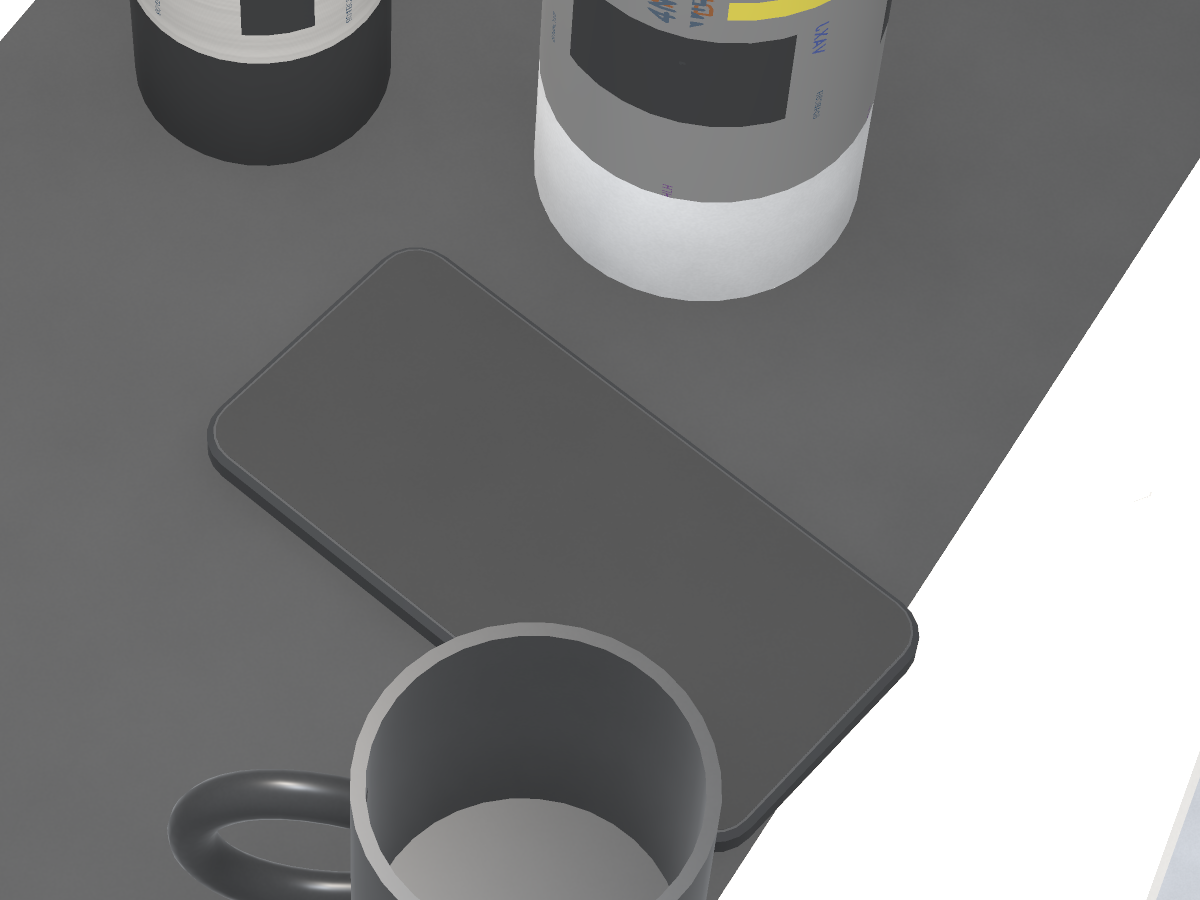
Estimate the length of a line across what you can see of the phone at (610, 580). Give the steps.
Actual span ~ 15.3 cm
Endpoints: (294, 340), (832, 748)
Span in pixels = sqrt((832 - 294)**2 + (748 - 340)**2) = 675 px
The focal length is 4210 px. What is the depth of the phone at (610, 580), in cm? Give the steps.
Distance from the camera = focal length * actual span / span in pixels = 4210 * 15.3 / 675 = 95.4 cm
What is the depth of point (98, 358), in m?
0.94
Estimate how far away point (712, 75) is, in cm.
88.5
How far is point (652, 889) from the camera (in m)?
0.88
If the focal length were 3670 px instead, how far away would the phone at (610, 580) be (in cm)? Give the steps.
Distance from the camera = focal length * actual span / span in pixels = 3670 * 15.3 / 675 = 83.2 cm
